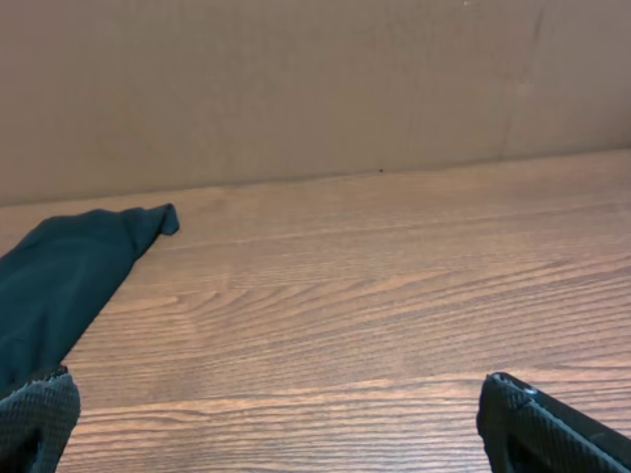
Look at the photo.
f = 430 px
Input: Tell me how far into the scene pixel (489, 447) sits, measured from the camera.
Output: 0.095 m
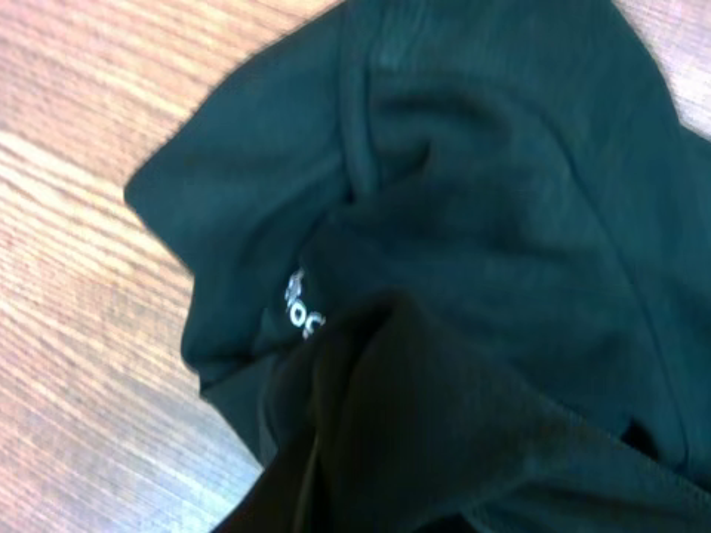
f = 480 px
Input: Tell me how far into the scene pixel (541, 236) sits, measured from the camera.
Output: 0.190 m
